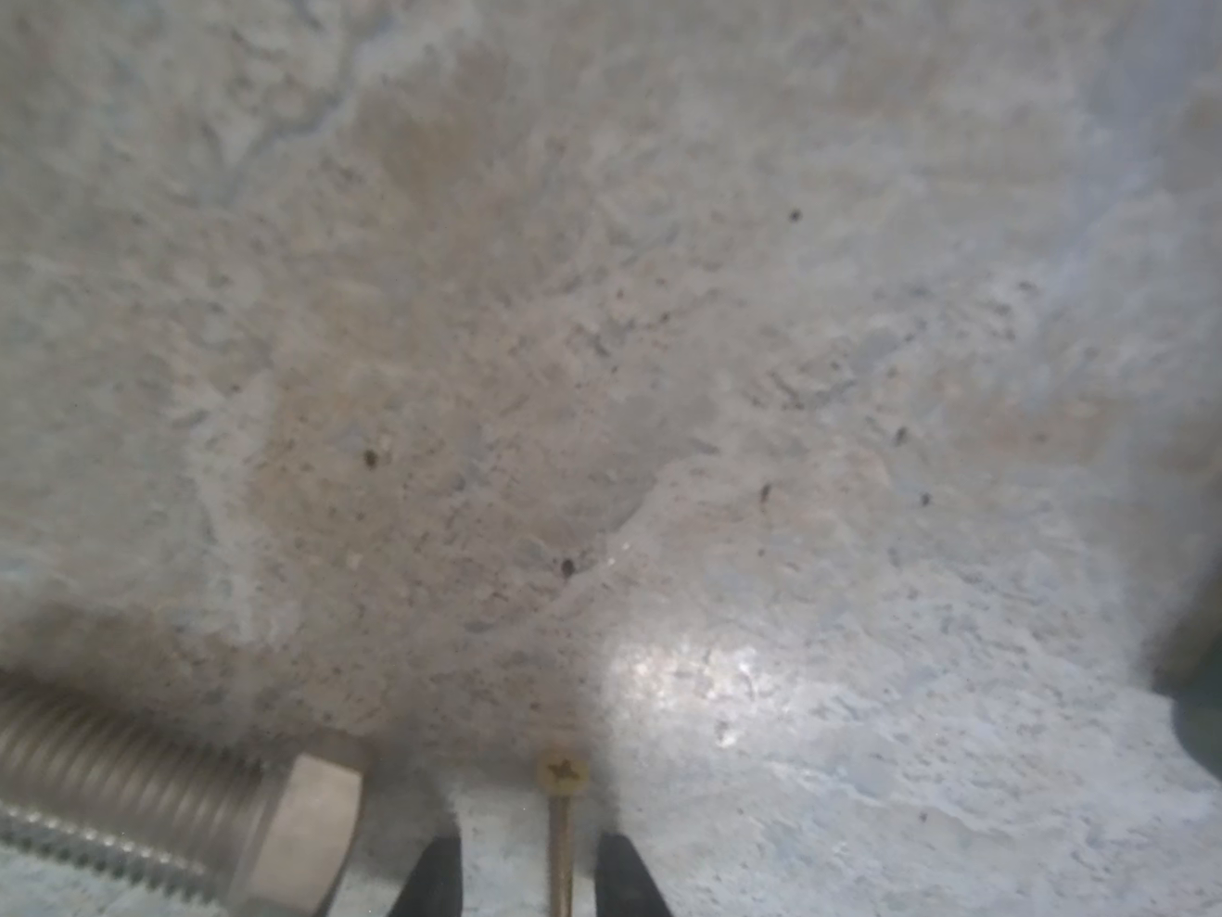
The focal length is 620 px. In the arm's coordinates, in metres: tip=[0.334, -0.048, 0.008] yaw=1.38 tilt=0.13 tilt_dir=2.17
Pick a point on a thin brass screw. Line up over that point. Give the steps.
Thin brass screw: at (562, 845)
Going straight down, the gripper lands at: (522, 857)
Gap right in the picture ≈ 0.006 m
Gap up in the picture ≈ 0.003 m
Picture right, in the arm's axes = (cos(yaw), sin(yaw)) = (cos(1.38), sin(1.38)) = (0.190, 0.982)
Picture up, in the arm's axes = (-sin(yaw), cos(yaw)) = (-0.982, 0.190)
Move = gap right × picture right + gap up × picture up = 0.006 × (0.190, 0.982) + 0.003 × (-0.982, 0.190) = (-0.002, 0.006) m
Goal = tip + move = (0.334, -0.048) + (-0.002, 0.006) = (0.332, -0.042) m
Distance to move = √((-0.002)² + 0.006²) = 0.006 m
Lined up to begin with (within 0.02 m)? 0.006 < 0.02, so yes
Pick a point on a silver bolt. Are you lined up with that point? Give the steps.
Silver bolt: at (124, 808)
Going straight down, the gripper lands at: (522, 857)
Gap right in the picture ≈ -0.046 m
Gap up in the picture ≈ 0.028 m
Picture right, in the arm's axes = (cos(yaw), sin(yaw)) = (cos(1.38), sin(1.38)) = (0.190, 0.982)
Picture up, in the arm's axes = (-sin(yaw), cos(yaw)) = (-0.982, 0.190)
Move = gap right × picture right + gap up × picture up = -0.046 × (0.190, 0.982) + 0.028 × (-0.982, 0.190) = (-0.036, -0.040) m
Goal = tip + move = (0.334, -0.048) + (-0.036, -0.040) = (0.298, -0.088) m
Distance to move = √((-0.036)² + (-0.040)²) = 0.054 m
Lined up (within 0.02 m)? 0.054 ≥ 0.02, so no
